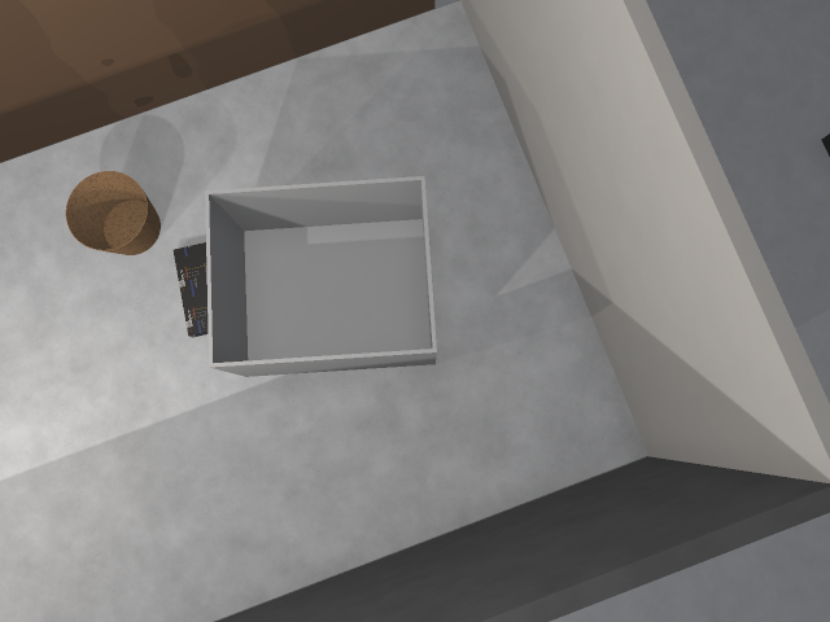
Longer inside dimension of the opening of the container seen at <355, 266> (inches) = 12
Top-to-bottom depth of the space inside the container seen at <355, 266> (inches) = 8
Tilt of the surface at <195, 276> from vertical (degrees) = 90
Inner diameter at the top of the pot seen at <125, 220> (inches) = 5
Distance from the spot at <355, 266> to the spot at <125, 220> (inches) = 16
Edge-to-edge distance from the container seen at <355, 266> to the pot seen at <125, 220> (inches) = 5
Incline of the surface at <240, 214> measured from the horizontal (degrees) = 90
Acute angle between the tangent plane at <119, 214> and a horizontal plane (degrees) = 1
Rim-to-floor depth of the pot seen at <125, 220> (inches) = 4
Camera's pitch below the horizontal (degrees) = 81
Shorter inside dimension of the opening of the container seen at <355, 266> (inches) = 9
